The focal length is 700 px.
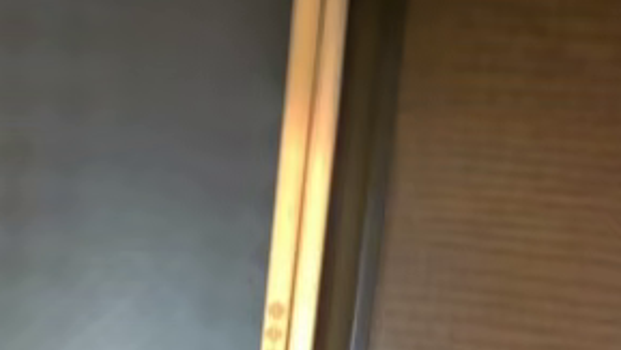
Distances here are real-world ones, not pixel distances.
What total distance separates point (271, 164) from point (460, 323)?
73 mm

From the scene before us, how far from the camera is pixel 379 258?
21.0 centimetres

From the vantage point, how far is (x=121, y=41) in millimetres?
197

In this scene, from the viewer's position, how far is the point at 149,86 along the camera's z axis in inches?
7.84

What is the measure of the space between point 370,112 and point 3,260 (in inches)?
4.66

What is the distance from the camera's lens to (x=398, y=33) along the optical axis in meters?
0.205

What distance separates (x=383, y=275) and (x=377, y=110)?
4.8 centimetres

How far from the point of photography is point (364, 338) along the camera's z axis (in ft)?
0.697

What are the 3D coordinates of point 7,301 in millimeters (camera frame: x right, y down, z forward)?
(-94, 39, 202)

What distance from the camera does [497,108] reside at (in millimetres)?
209

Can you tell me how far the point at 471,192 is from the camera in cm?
21.1

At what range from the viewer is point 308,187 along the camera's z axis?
199 millimetres

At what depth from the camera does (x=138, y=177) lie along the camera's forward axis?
0.202m

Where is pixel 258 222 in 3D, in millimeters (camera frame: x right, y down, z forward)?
(-16, 14, 205)

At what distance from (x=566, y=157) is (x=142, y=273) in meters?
0.125

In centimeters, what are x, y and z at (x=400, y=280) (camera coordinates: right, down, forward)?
(2.5, 3.1, 21.2)

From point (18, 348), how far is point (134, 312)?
4.0cm

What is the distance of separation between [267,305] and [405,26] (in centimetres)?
8.7
